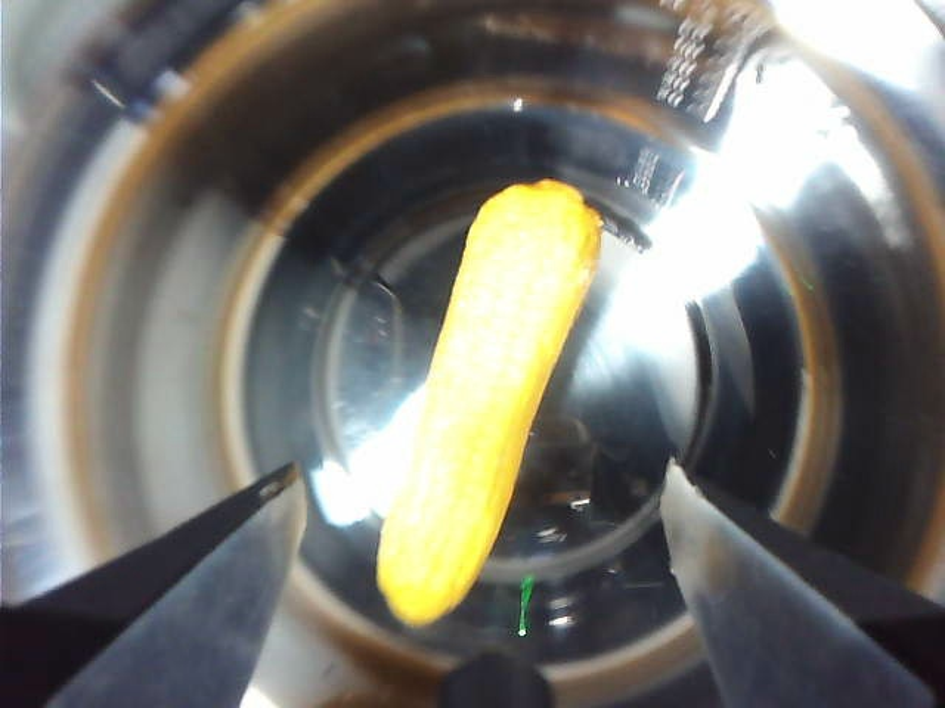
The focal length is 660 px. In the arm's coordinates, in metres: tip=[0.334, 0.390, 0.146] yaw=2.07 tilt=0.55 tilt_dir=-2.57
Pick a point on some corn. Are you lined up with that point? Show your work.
Corn: pixel (495, 390)
Going straight down, the gripper lands at: (490, 477)
Offset right in the picture: about 0.001 m
Offset up in the picture: about 0.023 m
Picture right, in the arm's axes = (cos(yaw), sin(yaw)) = (cos(2.07), sin(2.07)) = (-0.479, 0.878)
Picture up, in the arm's axes = (-sin(yaw), cos(yaw)) = (-0.878, -0.479)
Move = offset right * picture right + offset up * picture up = 0.001 * (-0.479, 0.878) + 0.023 * (-0.878, -0.479) = (-0.021, -0.010) m
Target = tip + move = (0.334, 0.390) + (-0.021, -0.010) = (0.313, 0.380) m
Length of the move = sqrt((-0.021)^2 + (-0.010)^2) = 0.023 m
Lined up (within 0.02 m)? 0.023 >= 0.02, so no
